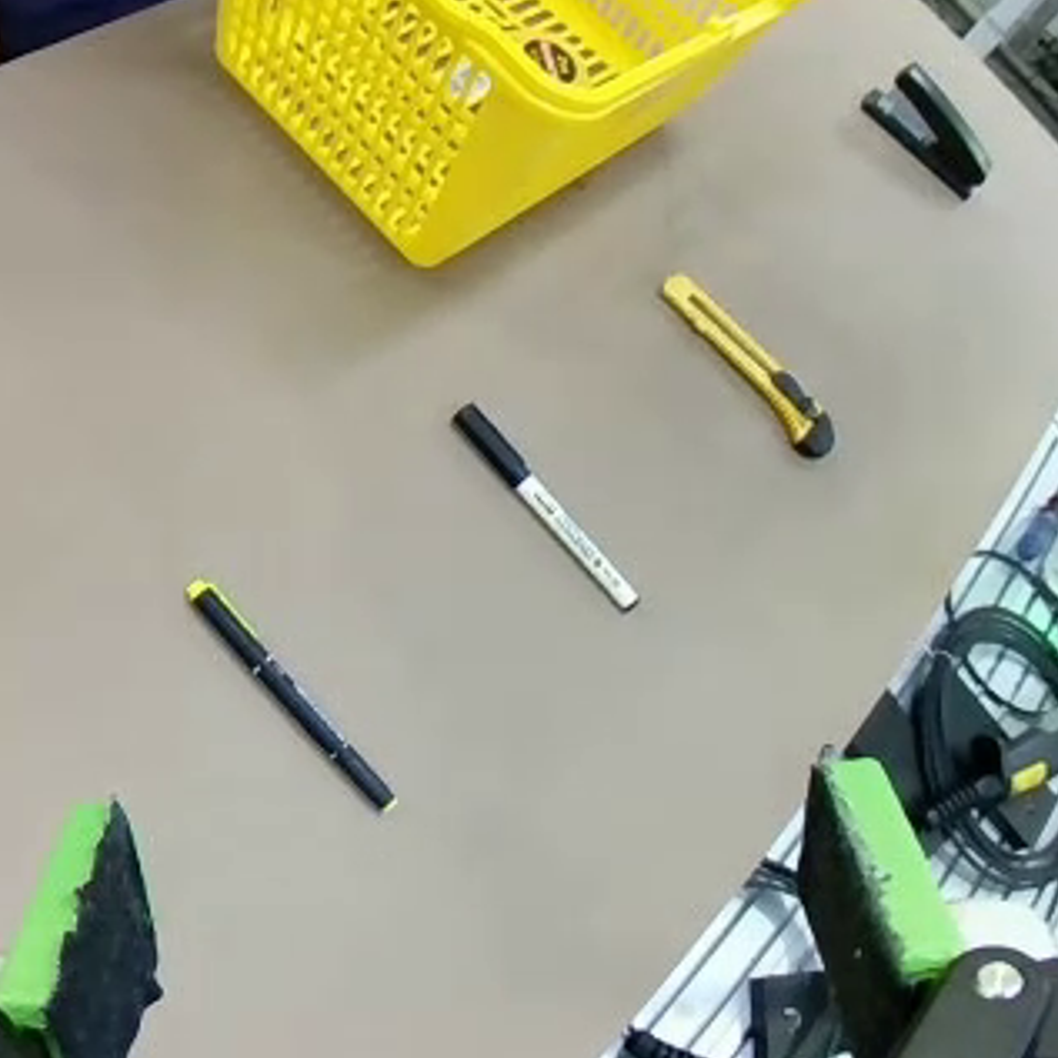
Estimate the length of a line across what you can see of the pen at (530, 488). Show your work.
Actual span ≈ 13.7 cm
Opposite edges: (460, 409), (633, 604)
Apparent span = √((633 − 460)² + (604 − 409)²) = 261 px
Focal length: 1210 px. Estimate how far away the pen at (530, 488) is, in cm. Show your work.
Distance = focal length × actual span ÷ apparent span = 1210 × 13.7 ÷ 261 = 63.5 cm
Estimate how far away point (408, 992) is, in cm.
49.0
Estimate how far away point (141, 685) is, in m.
0.515
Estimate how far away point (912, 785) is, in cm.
79.3
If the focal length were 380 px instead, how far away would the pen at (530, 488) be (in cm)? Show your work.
Distance = focal length × actual span ÷ apparent span = 380 × 13.7 ÷ 261 = 19.9 cm
